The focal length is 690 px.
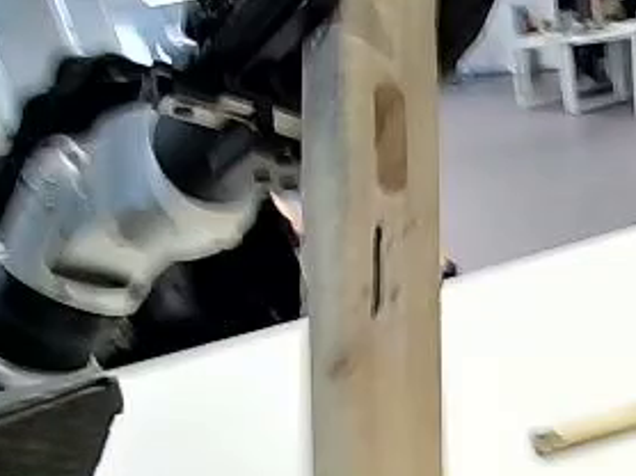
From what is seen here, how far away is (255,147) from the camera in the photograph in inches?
11.10

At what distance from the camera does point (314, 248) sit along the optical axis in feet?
0.613

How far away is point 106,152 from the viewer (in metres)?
0.343

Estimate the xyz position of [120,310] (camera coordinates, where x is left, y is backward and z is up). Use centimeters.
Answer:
(10.2, -37.5, -3.9)

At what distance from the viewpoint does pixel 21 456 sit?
0.255ft

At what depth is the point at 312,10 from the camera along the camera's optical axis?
207mm

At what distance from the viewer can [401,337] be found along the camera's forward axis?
18.4cm

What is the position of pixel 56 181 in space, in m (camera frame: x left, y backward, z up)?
(0.122, -0.357, 0.024)

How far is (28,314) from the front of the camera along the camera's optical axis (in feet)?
1.220

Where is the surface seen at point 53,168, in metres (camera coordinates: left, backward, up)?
(0.124, -0.362, 0.031)

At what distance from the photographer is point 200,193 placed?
314 millimetres

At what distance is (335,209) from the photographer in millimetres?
186

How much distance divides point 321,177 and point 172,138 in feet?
0.434
